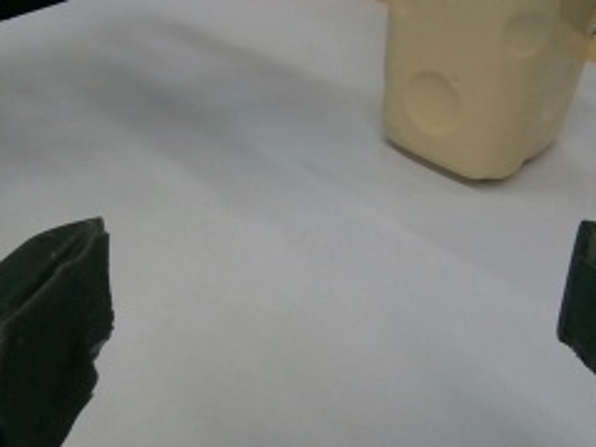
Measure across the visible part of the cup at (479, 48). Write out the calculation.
True size ~ 9.3 cm
Edges: (385, 42), (584, 55)
Apparent size = sqrt((584 - 385)**2 + (55 - 42)**2) = 199 px
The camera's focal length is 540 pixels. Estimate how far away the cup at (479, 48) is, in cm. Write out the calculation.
Depth = focal length * true size / apparent size = 540 * 9.3 / 199 = 25.2 cm
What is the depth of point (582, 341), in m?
0.085
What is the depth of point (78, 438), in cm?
19.2
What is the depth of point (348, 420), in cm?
19.1
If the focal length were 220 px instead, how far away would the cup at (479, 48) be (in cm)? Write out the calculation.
Depth = focal length * true size / apparent size = 220 * 9.3 / 199 = 10.3 cm
